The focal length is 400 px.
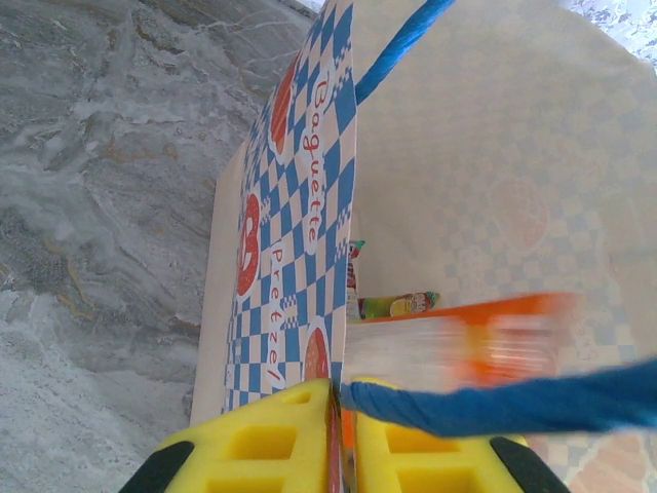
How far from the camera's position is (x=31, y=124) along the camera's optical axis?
31.1 cm

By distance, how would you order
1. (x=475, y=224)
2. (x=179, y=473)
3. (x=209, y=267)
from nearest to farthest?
(x=179, y=473) → (x=475, y=224) → (x=209, y=267)

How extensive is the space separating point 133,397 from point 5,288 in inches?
4.62

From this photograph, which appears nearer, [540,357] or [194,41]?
[540,357]

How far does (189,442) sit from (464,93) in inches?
9.29

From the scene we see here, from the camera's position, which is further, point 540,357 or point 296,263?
point 540,357

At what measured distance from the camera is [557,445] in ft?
0.778

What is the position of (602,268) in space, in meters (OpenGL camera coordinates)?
(0.160, -0.013, -0.237)

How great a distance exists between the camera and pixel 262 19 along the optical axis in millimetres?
448

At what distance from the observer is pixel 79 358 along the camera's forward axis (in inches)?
11.29

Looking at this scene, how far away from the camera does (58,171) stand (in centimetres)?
31.1

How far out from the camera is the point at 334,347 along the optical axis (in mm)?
96

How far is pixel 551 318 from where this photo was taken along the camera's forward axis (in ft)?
0.869

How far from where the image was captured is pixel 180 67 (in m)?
0.385

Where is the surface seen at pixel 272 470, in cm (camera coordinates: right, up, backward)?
(-0.9, -3.2, -5.7)

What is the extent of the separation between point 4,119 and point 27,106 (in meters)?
0.019

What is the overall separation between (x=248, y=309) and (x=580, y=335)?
0.204 m
